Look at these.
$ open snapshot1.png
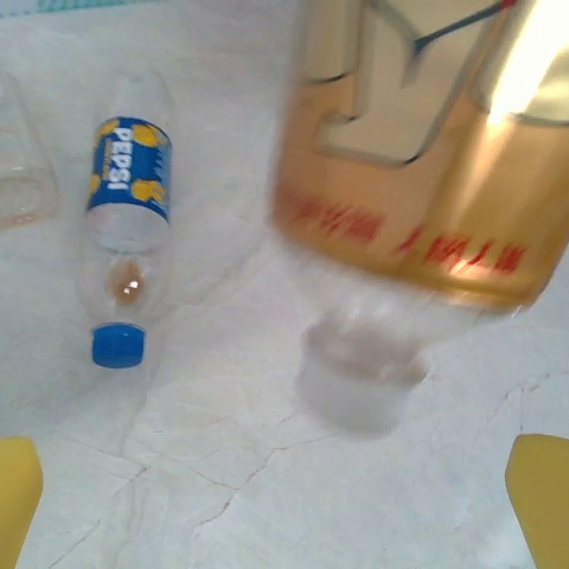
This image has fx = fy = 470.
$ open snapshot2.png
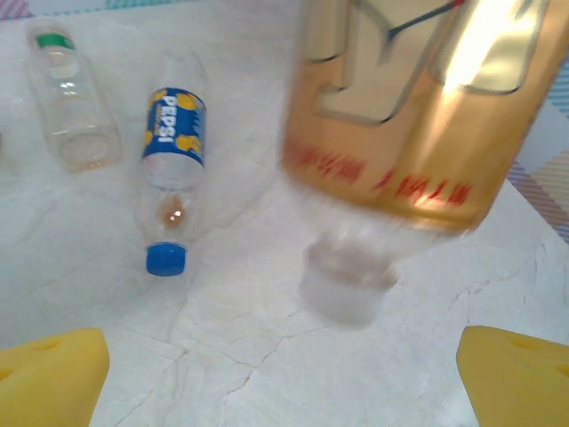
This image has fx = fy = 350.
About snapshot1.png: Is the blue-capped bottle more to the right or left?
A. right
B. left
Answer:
B. left
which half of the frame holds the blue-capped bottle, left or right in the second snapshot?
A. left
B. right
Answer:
A. left
